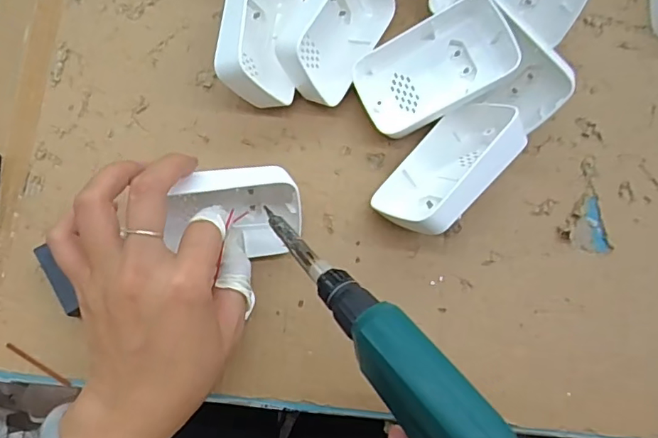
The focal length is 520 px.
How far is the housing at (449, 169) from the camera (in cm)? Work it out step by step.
Edge pixels: (513, 106), (399, 226)
Real span ≈ 10.4 cm
Span in pixels = √((513 − 399)² + (226 − 106)²) = 166 px
Depth = focal length × real span / span in pixels = 520 × 10.4 / 166 = 32.6 cm
